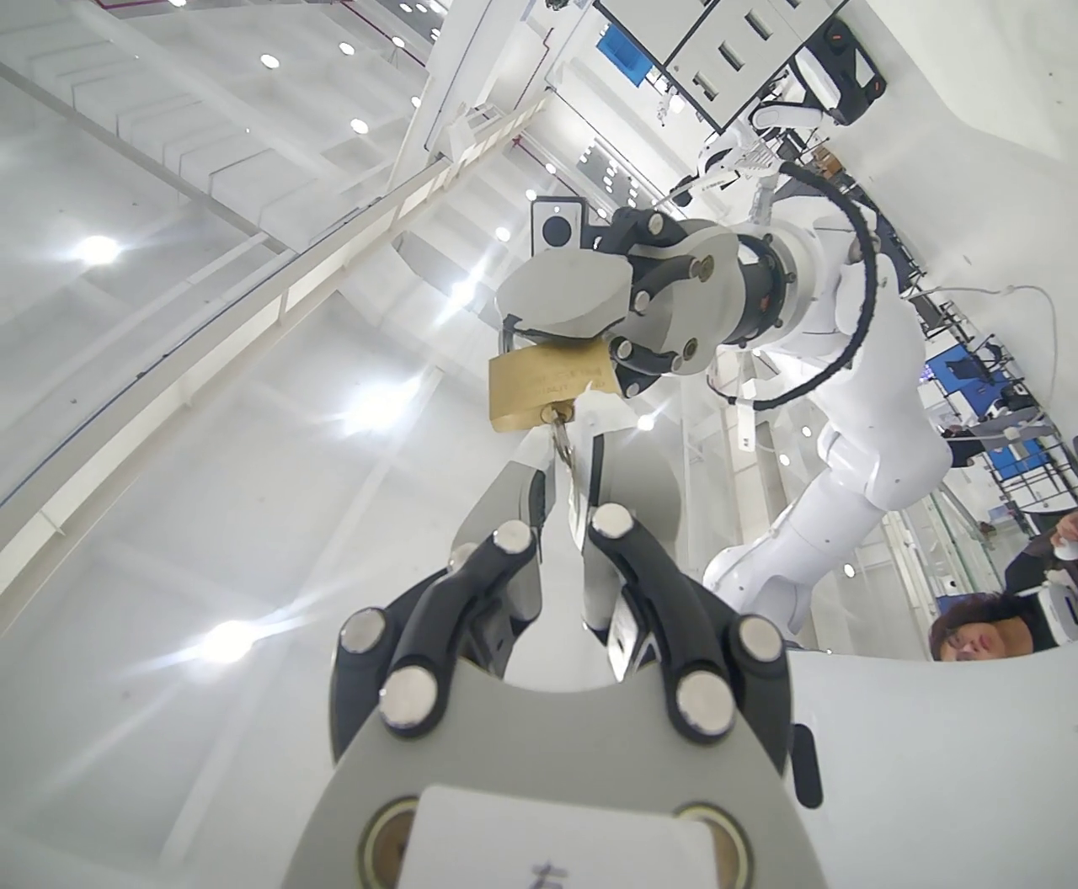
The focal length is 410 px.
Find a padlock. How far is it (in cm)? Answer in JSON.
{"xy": [547, 380], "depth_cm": 14.6}
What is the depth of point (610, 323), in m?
0.150
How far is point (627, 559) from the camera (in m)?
0.078
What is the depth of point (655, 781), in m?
0.061
